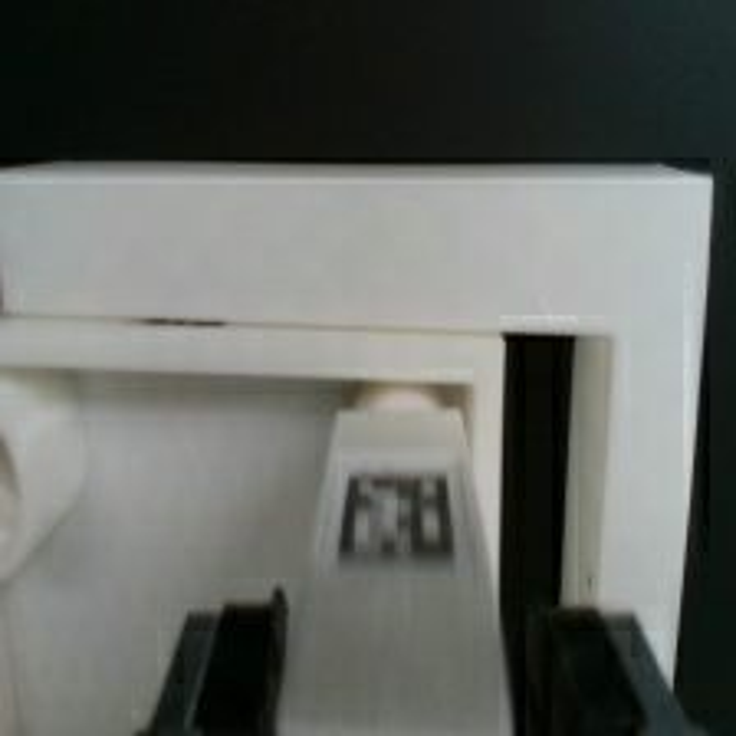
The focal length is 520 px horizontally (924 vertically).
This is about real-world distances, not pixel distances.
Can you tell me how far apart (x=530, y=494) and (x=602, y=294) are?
4.6cm

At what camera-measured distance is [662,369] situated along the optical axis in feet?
0.40

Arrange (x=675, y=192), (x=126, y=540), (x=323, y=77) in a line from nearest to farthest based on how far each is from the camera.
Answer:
(x=675, y=192) → (x=323, y=77) → (x=126, y=540)

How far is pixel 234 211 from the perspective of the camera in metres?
0.12

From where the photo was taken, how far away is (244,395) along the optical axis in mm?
157

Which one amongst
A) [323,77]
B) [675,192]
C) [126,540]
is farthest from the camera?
[126,540]

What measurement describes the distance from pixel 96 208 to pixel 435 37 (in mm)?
89

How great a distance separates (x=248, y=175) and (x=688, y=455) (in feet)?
0.37

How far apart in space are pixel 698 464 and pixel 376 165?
104 mm

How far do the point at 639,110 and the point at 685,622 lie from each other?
0.09m

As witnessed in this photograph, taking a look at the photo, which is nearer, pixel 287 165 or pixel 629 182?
pixel 629 182

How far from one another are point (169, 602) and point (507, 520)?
0.11 meters

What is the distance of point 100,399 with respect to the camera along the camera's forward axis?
16.1cm

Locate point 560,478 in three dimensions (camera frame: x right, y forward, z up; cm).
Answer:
(5.5, 15.2, -1.9)

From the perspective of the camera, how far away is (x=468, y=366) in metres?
0.12

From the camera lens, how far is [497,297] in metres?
0.12

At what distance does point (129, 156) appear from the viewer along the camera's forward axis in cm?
15.0

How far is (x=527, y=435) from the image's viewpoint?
0.15 m

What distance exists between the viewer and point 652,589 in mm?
129

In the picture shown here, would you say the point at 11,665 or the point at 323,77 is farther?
the point at 11,665

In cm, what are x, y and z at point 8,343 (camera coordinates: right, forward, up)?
(-9.5, 13.5, 0.3)

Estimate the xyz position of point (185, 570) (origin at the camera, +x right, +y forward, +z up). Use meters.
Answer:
(-0.060, 0.168, -0.038)

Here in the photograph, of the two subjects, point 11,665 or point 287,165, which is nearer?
point 287,165
